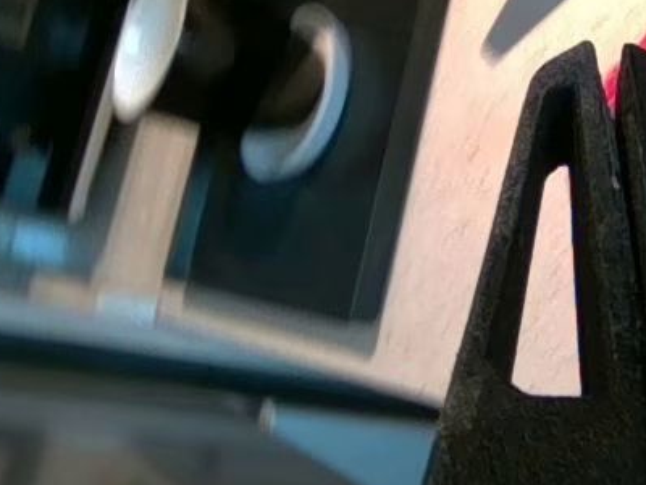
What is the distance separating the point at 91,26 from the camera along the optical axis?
104.3 centimetres

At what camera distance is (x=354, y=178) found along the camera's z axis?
60.7cm

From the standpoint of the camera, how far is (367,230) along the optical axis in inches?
22.97

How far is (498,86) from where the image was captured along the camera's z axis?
1.695 feet

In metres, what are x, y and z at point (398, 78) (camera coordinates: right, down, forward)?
(0.043, -0.094, 0.594)

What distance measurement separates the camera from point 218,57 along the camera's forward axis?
649mm

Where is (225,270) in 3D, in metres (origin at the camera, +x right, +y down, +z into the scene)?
(-0.060, 0.017, 0.713)

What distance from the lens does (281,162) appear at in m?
0.65

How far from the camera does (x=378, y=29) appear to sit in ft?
2.04

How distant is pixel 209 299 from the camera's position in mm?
721

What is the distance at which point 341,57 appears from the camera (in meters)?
0.65
